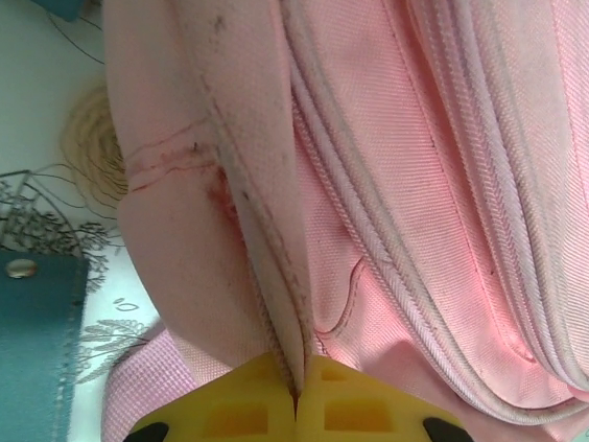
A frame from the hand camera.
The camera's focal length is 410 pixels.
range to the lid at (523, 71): lid not visible
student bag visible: yes
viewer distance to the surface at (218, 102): 7.5 cm
